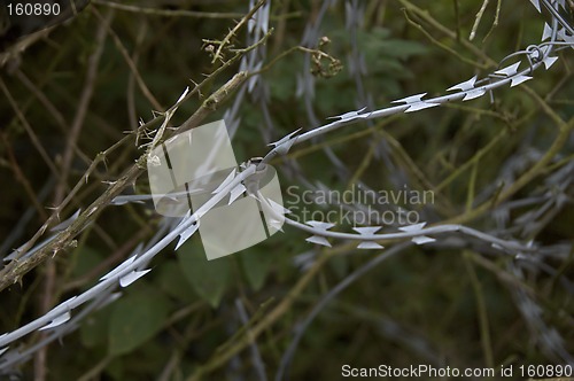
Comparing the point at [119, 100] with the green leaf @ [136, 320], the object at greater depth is the point at [119, 100].
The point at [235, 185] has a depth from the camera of 52 centimetres.
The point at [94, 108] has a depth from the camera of 84 centimetres.
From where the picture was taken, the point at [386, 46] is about 74 centimetres away.
